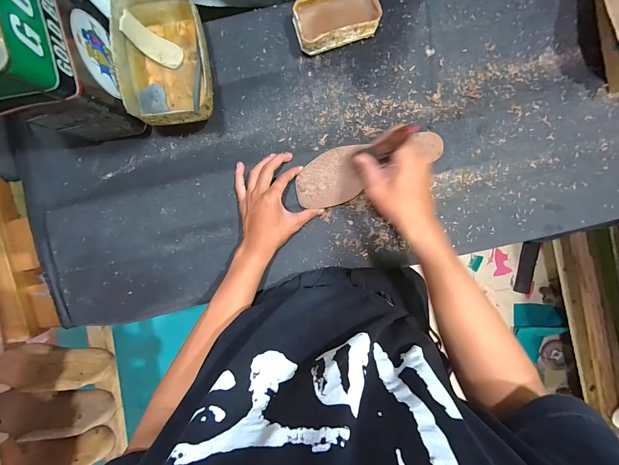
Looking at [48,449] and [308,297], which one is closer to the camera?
[308,297]

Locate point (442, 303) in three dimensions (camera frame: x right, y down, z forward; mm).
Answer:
(163, 86, 353)

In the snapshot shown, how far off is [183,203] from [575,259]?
133.6 centimetres

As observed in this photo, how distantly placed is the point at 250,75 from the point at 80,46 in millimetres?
225

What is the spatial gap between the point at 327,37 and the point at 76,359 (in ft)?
2.21

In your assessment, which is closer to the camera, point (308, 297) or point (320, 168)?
point (308, 297)

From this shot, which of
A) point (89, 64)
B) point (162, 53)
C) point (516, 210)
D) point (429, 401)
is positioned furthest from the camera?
point (516, 210)

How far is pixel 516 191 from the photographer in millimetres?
489

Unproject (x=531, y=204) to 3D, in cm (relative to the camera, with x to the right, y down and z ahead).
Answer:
(37.4, -4.7, 48.8)

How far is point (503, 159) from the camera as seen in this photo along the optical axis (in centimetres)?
48.8

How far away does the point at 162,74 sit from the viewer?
1.499ft

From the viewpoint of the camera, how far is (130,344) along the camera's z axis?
0.74 metres

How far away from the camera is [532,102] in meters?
0.48

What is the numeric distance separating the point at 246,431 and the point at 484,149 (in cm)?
51.9

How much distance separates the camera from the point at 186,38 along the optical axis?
1.476ft

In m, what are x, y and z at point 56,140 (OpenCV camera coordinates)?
(-0.428, -0.156, 0.469)

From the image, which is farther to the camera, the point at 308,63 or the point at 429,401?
the point at 308,63

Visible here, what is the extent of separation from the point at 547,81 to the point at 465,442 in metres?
0.59

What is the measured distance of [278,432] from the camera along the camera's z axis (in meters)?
0.20

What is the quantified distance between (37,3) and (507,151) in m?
0.64

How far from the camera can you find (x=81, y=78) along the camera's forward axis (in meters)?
0.32

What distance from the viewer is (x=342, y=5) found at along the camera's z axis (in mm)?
438

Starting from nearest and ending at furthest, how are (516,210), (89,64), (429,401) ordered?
1. (429,401)
2. (89,64)
3. (516,210)
